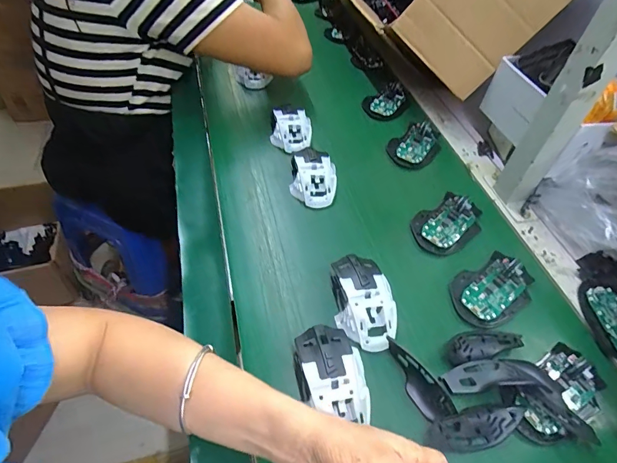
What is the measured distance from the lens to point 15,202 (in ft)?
4.04

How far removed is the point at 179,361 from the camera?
32.6 centimetres

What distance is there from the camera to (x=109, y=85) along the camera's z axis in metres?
0.63

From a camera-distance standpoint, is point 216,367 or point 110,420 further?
point 110,420

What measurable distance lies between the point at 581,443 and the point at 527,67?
0.53 metres

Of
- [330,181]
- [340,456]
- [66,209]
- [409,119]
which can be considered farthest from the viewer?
[66,209]

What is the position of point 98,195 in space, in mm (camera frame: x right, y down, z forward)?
(-481, -82, 882)

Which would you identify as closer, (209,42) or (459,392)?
(459,392)

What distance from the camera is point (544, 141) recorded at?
0.49 meters

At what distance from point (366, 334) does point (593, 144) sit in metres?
0.41

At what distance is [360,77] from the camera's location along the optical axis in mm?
774

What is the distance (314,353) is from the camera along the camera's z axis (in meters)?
0.38

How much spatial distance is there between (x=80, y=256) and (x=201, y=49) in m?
0.74

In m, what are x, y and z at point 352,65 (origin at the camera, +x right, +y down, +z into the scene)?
(0.093, -0.348, 0.804)

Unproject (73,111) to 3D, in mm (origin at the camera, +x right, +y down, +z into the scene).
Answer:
(-408, -210, 670)

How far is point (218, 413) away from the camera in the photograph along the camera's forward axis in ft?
0.94

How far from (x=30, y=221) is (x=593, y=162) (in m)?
1.52

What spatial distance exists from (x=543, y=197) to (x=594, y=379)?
0.858 feet

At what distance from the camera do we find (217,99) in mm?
757

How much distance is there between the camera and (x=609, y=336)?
0.44 meters

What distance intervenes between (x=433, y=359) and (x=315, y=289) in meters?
0.15

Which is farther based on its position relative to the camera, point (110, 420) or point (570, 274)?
point (110, 420)

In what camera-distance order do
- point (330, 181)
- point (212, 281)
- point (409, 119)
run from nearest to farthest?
point (212, 281) → point (330, 181) → point (409, 119)
